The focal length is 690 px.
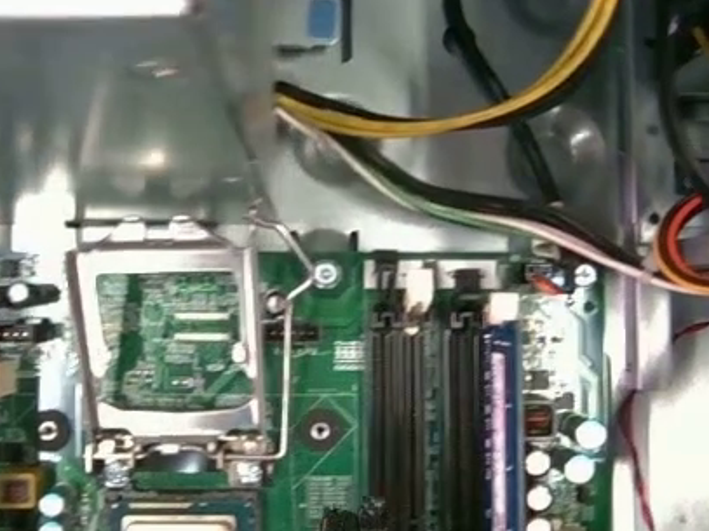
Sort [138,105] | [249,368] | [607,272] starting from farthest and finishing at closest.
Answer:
[607,272]
[249,368]
[138,105]

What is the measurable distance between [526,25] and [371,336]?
108 mm

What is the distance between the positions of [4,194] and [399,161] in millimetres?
110

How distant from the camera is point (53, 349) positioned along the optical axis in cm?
18.8

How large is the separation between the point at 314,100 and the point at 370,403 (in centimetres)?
8.3

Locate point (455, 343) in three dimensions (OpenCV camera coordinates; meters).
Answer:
(0.027, 0.021, 0.189)

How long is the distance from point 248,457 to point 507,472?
0.223ft

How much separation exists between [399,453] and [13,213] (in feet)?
0.393

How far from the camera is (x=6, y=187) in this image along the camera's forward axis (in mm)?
131

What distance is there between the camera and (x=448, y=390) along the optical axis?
0.188 meters

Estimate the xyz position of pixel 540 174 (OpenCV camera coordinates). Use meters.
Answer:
(0.055, -0.027, 0.206)

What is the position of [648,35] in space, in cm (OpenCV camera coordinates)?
(8.7, -6.8, 20.8)

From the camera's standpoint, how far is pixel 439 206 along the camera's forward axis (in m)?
0.193

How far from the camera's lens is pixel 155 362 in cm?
19.0

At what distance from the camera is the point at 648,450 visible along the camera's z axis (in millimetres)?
206

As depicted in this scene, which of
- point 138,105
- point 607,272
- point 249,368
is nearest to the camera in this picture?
point 138,105

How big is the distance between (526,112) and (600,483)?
10.7cm

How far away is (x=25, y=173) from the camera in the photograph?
117 millimetres

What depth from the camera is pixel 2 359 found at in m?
0.182

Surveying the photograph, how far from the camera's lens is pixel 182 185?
5.09 inches

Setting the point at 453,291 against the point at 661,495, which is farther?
the point at 661,495

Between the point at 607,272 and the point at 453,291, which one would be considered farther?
the point at 607,272
